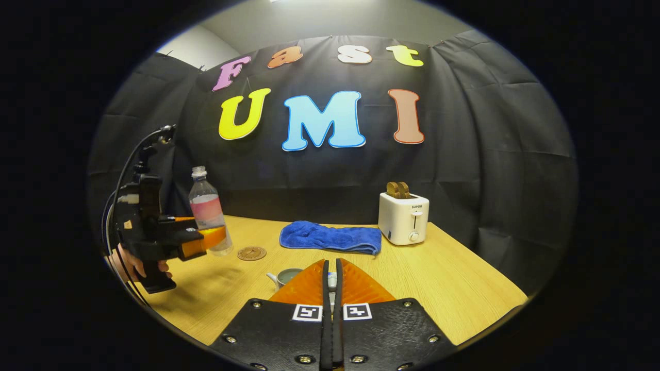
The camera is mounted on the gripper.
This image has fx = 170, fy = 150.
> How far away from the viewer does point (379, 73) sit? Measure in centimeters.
58.1 centimeters
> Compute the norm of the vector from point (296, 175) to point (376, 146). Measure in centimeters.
35.5 centimeters
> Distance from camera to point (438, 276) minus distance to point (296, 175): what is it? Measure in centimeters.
-42.1 centimeters
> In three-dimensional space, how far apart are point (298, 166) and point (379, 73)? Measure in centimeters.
65.1 centimeters
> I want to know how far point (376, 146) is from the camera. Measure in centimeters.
62.2 centimeters
